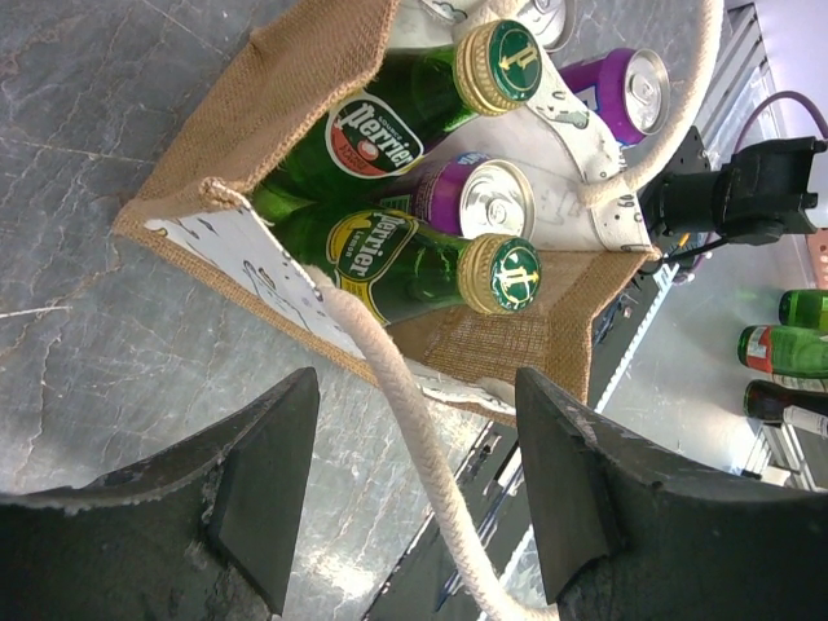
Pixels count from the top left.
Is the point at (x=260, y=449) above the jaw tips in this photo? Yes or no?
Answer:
no
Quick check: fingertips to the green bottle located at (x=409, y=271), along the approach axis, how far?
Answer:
2.3 inches
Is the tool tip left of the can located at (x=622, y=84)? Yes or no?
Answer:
yes
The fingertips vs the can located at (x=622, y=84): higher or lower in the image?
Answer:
lower
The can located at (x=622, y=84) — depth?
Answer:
12.4 inches
